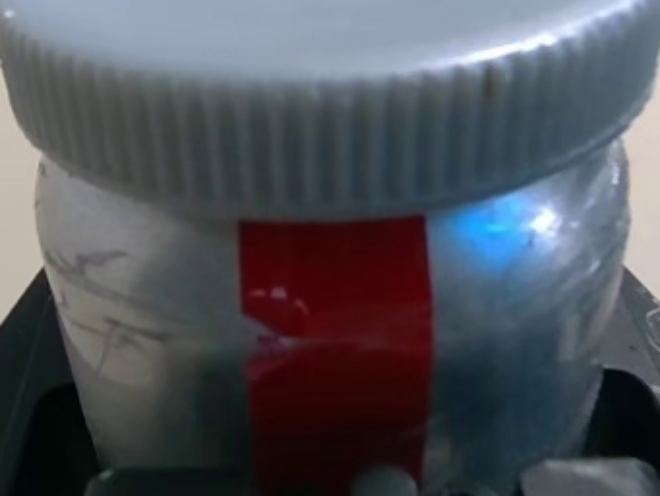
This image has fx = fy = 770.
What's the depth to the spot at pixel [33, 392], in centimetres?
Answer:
8.0 cm
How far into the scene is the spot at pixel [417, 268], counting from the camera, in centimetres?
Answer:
6.5 cm
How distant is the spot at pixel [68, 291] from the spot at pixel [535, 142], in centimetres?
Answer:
4.5 cm
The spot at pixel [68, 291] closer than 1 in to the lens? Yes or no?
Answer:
no
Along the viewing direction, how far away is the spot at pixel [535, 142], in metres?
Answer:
0.061 m
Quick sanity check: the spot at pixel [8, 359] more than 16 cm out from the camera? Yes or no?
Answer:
no
